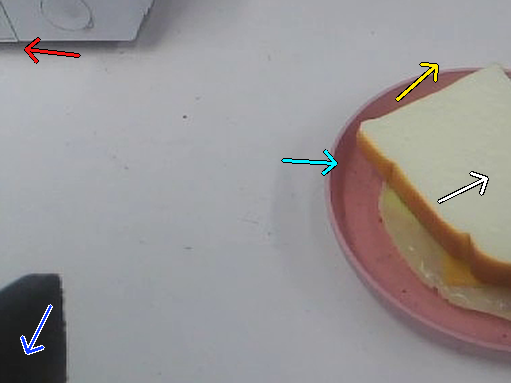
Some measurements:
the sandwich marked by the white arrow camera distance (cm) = 37
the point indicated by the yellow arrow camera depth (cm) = 51
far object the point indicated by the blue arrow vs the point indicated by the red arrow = point indicated by the red arrow
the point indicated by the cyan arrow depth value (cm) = 42
